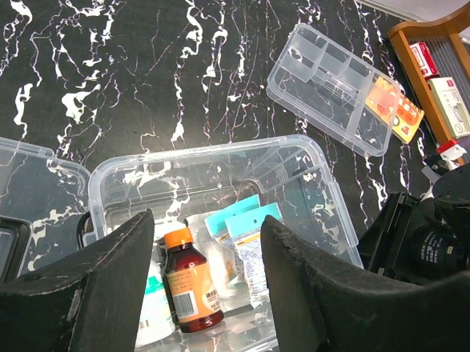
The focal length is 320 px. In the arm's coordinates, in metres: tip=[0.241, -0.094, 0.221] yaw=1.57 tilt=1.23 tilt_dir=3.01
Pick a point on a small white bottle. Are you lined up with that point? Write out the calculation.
Small white bottle: at (155, 321)
Going straight down, the gripper lands at: (142, 259)
Error right in the picture ≈ 0.009 m
Error up in the picture ≈ -0.058 m
Picture right, in the arm's axes = (cos(yaw), sin(yaw)) = (cos(1.57), sin(1.57)) = (0.001, 1.000)
Picture up, in the arm's axes = (-sin(yaw), cos(yaw)) = (-1.000, 0.001)
Move = error right × picture right + error up × picture up = 0.009 × (0.001, 1.000) + (-0.058) × (-1.000, 0.001) = (0.058, 0.009) m
Goal = tip + move = (0.241, -0.094) + (0.058, 0.009) = (0.299, -0.085) m
Length of the move = √(0.058² + 0.009²) = 0.059 m
Lined up (within 0.02 m)? 0.059 ≥ 0.02, so no
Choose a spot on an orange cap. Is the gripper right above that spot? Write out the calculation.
Orange cap: at (180, 237)
Going straight down, the gripper lands at: (142, 259)
Error right in the picture ≈ 0.031 m
Error up in the picture ≈ 0.020 m
Picture right, in the arm's axes = (cos(yaw), sin(yaw)) = (cos(1.57), sin(1.57)) = (0.001, 1.000)
Picture up, in the arm's axes = (-sin(yaw), cos(yaw)) = (-1.000, 0.001)
Move = error right × picture right + error up × picture up = 0.031 × (0.001, 1.000) + 0.020 × (-1.000, 0.001) = (-0.020, 0.031) m
Goal = tip + move = (0.241, -0.094) + (-0.020, 0.031) = (0.221, -0.063) m
Length of the move = √((-0.020)² + 0.031²) = 0.037 m
Lined up (within 0.02 m)? 0.037 ≥ 0.02, so no
